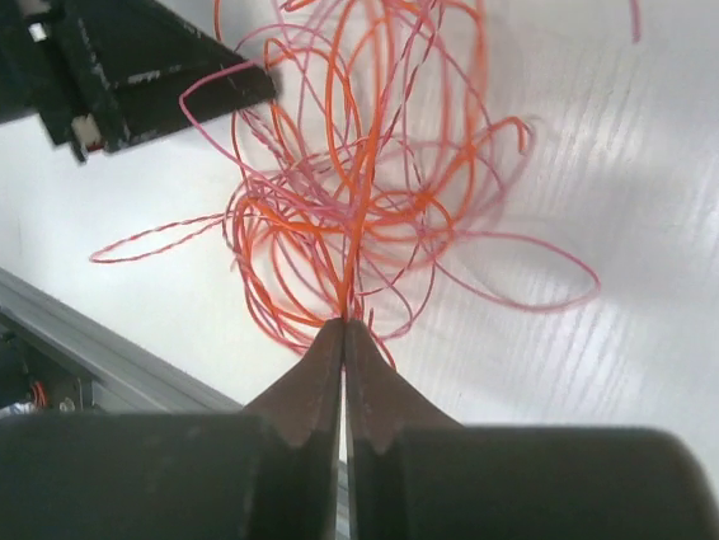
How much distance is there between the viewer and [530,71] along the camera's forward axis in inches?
7.63

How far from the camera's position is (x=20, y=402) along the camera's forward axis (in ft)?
1.43

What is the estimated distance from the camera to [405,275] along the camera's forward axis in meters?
0.24

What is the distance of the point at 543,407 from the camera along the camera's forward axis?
8.64 inches

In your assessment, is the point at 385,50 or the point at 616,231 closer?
the point at 616,231

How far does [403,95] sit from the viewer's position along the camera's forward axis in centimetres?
22.0

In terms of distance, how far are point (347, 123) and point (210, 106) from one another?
0.06m

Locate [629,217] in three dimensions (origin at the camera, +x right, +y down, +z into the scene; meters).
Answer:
(0.101, -0.020, 0.188)

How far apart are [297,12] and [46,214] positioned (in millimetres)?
276

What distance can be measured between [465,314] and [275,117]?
0.14 meters

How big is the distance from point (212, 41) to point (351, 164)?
8.4 cm

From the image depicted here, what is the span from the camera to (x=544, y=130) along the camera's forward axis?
0.20 meters

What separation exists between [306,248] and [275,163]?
49mm

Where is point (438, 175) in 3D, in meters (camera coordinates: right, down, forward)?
(0.035, -0.042, 0.219)

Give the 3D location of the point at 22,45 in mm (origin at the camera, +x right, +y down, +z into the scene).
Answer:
(-116, -77, 166)

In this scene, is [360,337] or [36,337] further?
[36,337]

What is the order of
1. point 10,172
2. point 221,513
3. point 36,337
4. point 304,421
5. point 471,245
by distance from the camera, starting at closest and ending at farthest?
point 221,513
point 304,421
point 471,245
point 10,172
point 36,337

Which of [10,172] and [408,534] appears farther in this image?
[10,172]

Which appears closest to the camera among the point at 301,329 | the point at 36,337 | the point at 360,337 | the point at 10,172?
the point at 360,337

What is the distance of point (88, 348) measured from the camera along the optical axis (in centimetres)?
40.3

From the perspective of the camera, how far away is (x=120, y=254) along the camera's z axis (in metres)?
0.35

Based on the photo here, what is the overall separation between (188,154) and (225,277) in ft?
0.25

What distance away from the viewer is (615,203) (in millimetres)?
189
